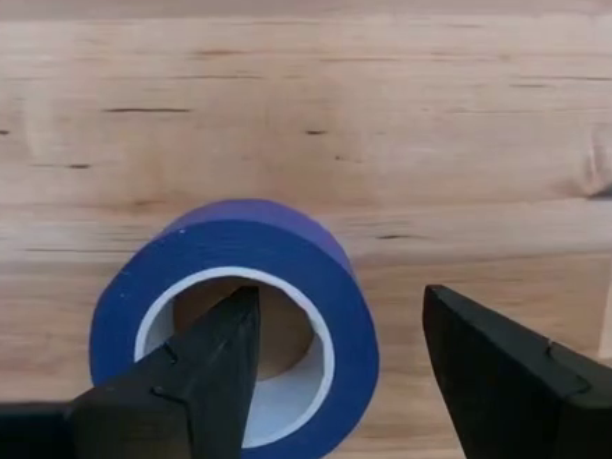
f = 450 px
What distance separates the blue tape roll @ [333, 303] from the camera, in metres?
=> 0.097m.
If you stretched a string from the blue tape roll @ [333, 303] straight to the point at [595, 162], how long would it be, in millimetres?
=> 81mm or so.
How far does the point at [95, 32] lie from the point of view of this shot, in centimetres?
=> I'd say 10.6cm.
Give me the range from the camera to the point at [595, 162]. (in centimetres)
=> 11.9cm from the camera.
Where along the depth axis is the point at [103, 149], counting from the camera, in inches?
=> The camera is 4.4in from the point at [103, 149].
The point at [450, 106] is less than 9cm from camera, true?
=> Nope
